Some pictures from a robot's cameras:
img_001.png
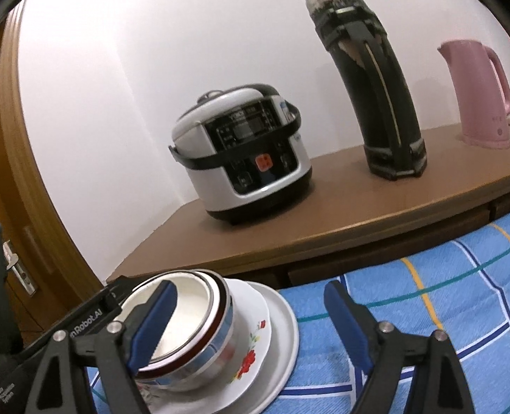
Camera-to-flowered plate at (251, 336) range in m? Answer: 0.162 m
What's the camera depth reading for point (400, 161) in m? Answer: 0.255 m
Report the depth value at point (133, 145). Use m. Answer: 0.554 m
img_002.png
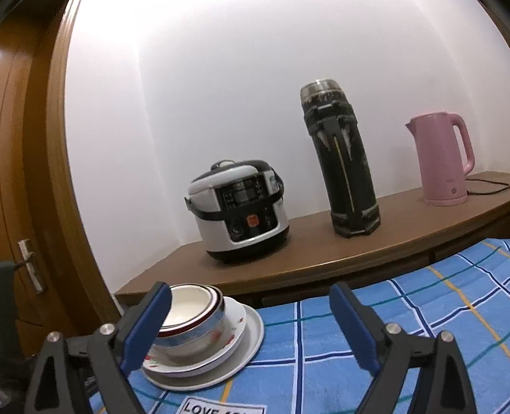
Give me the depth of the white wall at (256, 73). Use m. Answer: 0.673 m
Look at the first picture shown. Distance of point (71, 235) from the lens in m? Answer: 0.311 m
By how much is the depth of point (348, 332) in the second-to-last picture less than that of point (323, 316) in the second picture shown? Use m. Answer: 0.184 m
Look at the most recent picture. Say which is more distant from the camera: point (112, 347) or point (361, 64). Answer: Point (361, 64)
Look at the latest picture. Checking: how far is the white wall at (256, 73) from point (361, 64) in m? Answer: 0.400 m
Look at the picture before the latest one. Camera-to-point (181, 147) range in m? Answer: 0.308 m
